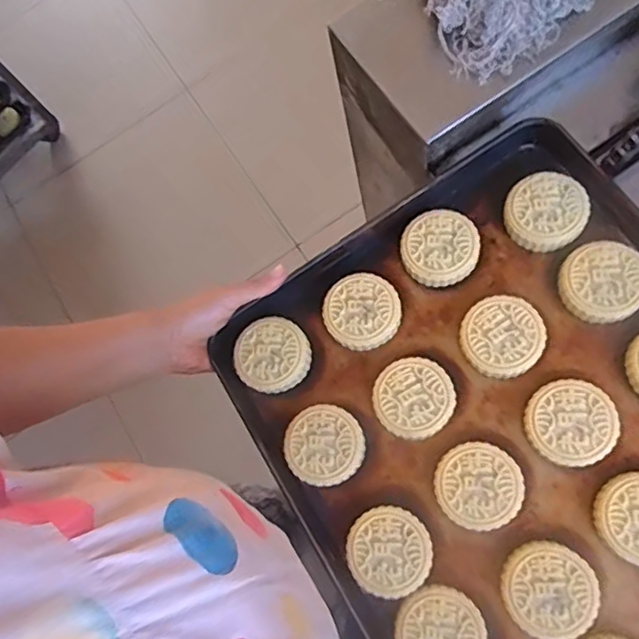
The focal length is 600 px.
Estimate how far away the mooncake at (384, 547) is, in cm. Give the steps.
Edge pixels: (389, 505), (389, 599)
Physical span ≈ 8.0 cm
Span in the image = 599 - 505 = 94 px
Distance = focal length × physical span / span in the image = 600 × 8.0 / 94 = 51.1 cm
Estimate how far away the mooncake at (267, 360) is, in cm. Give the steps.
Edge pixels: (232, 355), (312, 355)
Physical span ≈ 7.6 cm
Span in the image = 312 - 232 = 80 px
Distance = focal length × physical span / span in the image = 600 × 7.6 / 80 = 57.0 cm
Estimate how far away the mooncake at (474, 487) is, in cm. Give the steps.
Edge pixels: (434, 488), (525, 488)
Physical span ≈ 7.7 cm
Span in the image = 525 - 434 = 91 px
Distance = focal length × physical span / span in the image = 600 × 7.7 / 91 = 50.8 cm
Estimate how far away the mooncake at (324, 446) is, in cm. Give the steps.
Edge pixels: (324, 404), (324, 487)
Physical span ≈ 7.6 cm
Span in the image = 487 - 404 = 83 px
Distance = focal length × physical span / span in the image = 600 × 7.6 / 83 = 54.9 cm
